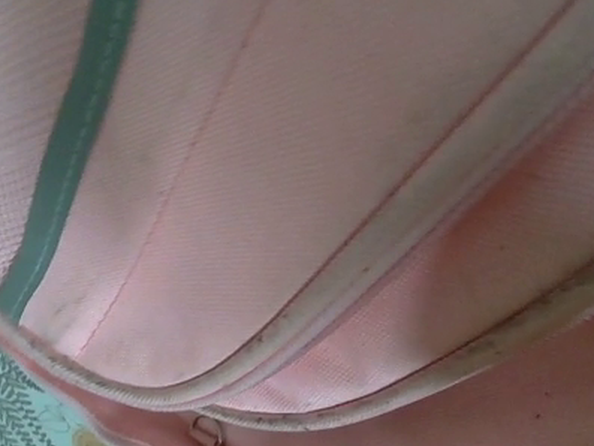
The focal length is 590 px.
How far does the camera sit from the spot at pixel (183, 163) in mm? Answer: 102 millimetres.
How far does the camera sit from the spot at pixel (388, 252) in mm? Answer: 95 millimetres.
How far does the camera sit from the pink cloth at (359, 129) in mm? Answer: 89 millimetres.
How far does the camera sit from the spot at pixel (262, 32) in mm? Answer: 86 millimetres.
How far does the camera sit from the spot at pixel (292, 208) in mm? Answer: 98 millimetres.
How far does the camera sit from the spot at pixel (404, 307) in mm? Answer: 104 millimetres.
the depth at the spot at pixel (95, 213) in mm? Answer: 115 millimetres.
